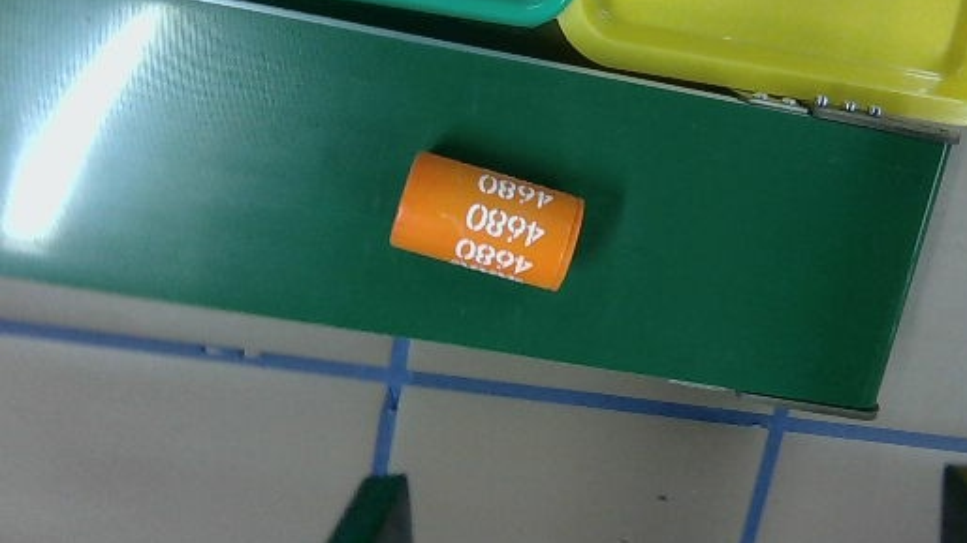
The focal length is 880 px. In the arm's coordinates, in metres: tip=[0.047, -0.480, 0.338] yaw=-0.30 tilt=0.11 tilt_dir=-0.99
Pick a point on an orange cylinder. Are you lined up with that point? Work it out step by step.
Orange cylinder: at (482, 220)
Where the gripper would land: (583, 194)
Error right in the picture ≈ -0.048 m
Error up in the picture ≈ -0.005 m
Picture right, in the arm's axes = (cos(yaw), sin(yaw)) = (cos(-0.30), sin(-0.30)) = (0.955, -0.296)
Picture up, in the arm's axes = (-sin(yaw), cos(yaw)) = (0.296, 0.955)
Move = error right × picture right + error up × picture up = -0.048 × (0.955, -0.296) + (-0.005) × (0.296, 0.955) = (-0.047, 0.009) m
Goal = tip + move = (0.047, -0.480) + (-0.047, 0.009) = (0.000, -0.471) m
Length of the move = √((-0.047)² + 0.009²) = 0.048 m
Lined up (within 0.02 m)? 0.048 ≥ 0.02, so no
